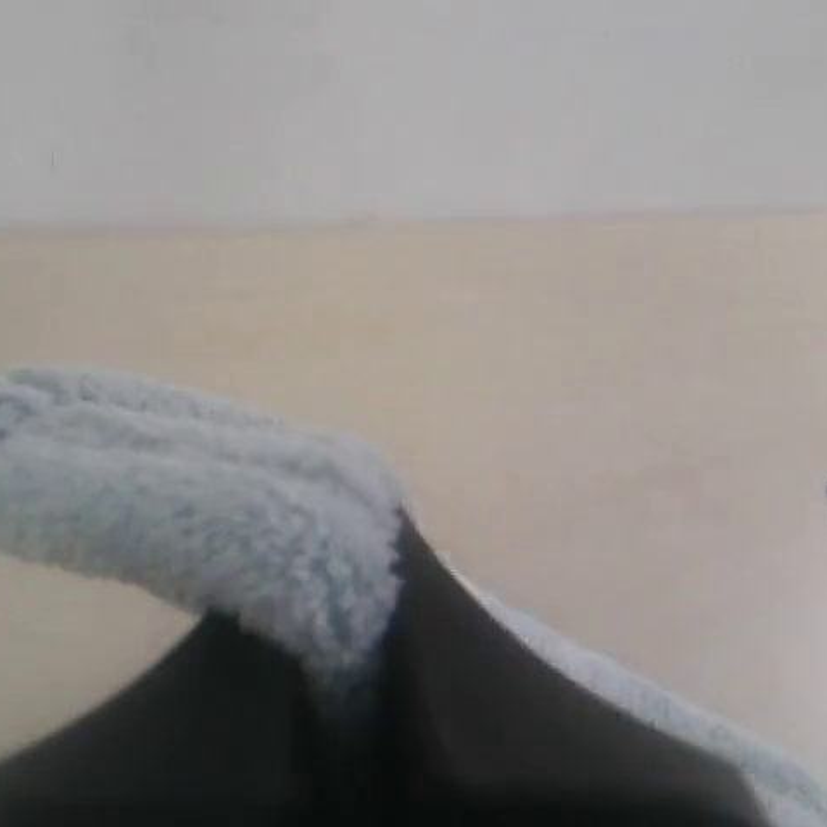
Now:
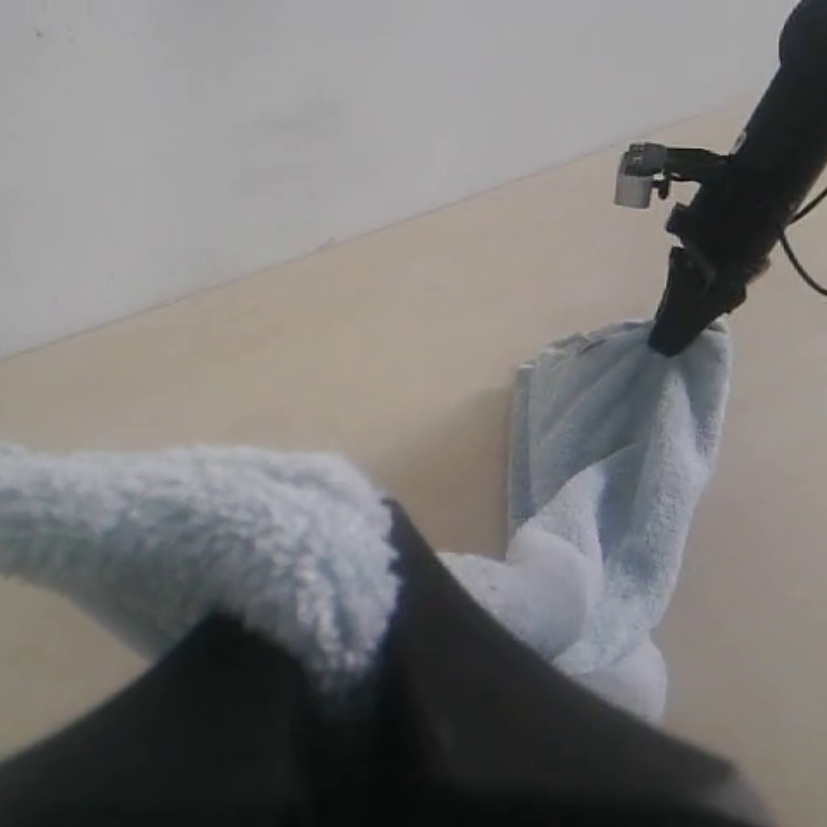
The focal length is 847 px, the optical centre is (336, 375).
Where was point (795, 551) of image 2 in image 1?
out of view
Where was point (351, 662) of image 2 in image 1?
moved
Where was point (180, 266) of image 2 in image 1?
[159, 213]
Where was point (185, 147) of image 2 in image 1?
[240, 36]
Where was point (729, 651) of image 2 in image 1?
out of view
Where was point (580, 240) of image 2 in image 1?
[684, 345]
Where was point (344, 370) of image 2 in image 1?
[374, 446]
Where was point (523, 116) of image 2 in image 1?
[651, 162]
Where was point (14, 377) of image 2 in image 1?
out of view
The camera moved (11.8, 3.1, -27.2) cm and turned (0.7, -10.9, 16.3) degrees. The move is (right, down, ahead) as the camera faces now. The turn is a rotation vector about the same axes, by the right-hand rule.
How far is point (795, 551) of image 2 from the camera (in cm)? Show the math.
Match in image 1: out of view, so can't triangulate
Depth by eye ≈ 59.0 cm
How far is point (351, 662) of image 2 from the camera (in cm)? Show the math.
Match in image 1: it moved, so can't triangulate
Depth by eye ≈ 9.1 cm
